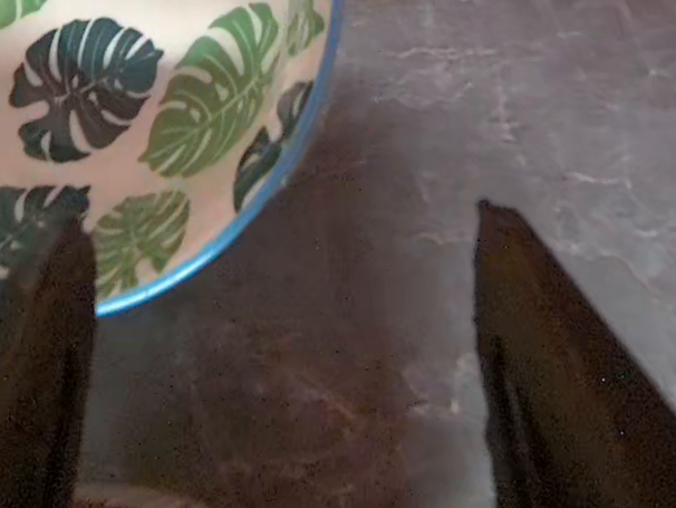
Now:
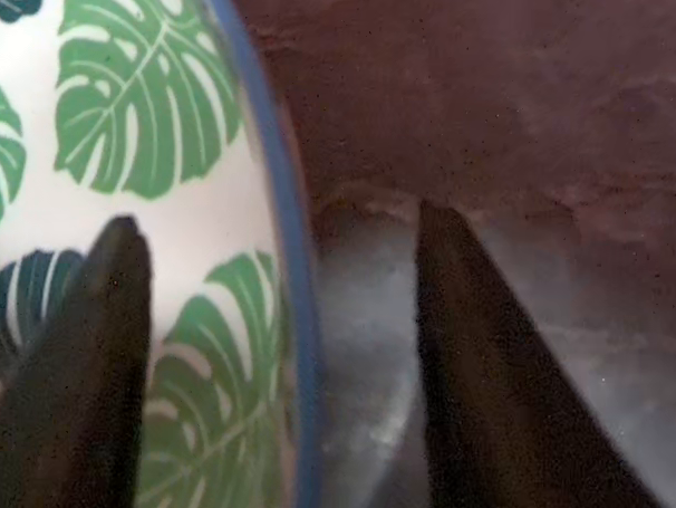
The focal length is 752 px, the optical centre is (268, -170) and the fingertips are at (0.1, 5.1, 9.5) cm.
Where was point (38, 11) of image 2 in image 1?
out of view
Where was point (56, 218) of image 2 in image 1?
out of view
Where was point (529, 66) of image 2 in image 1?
out of view
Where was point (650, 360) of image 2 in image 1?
[473, 61]
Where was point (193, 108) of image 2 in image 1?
out of view
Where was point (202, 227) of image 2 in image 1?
out of view
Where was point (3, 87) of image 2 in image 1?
out of view
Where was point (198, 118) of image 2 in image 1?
out of view
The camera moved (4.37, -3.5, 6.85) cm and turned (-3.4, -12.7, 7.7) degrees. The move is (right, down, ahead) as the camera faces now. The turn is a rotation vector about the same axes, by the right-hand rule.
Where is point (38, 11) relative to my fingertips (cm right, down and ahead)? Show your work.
Same point in image 1: out of view, so can't triangulate
Depth by eye ≈ 14.7 cm
Right of the camera ≈ -4.5 cm
Down from the camera ≈ 3.3 cm
Offset = (right, down, depth) - fingertips = (-4.5, 3.3, 14.7) - (0.1, 5.1, 9.5) = (-4.6, -1.8, 5.2) cm
If I closed now, would that point be between the fingertips? no
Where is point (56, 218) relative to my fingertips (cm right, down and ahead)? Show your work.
Same point in image 1: out of view, so can't triangulate
Depth by eye ≈ 14.1 cm
Right of the camera ≈ -4.0 cm
Down from the camera ≈ 6.8 cm
Offset = (right, down, depth) - fingertips = (-4.0, 6.8, 14.1) - (0.1, 5.1, 9.5) = (-4.1, 1.7, 4.6) cm
If I closed now, would that point be between the fingertips? no
